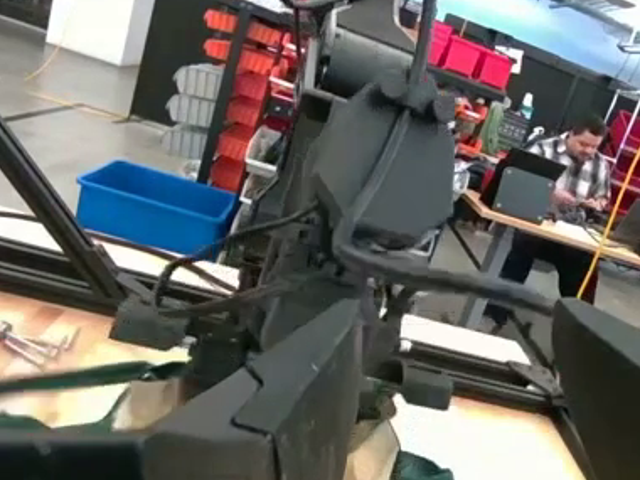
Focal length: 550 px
What depth does the camera see pixel [120, 120] at? No need to be exact.
=> roughly 4.5 m
How far apart are pixel [184, 317] and pixel [127, 61] in real space, point to point? No need to be exact.
=> roughly 5.3 m
How far into the scene is pixel [273, 91], counting from the camera? No need to be exact.
=> roughly 2.5 m
Which is closest to the camera between pixel [411, 416] and pixel [127, 61]?
=> pixel [411, 416]
Which of these two is further from the camera: pixel [96, 10], pixel [383, 386]?
=> pixel [96, 10]
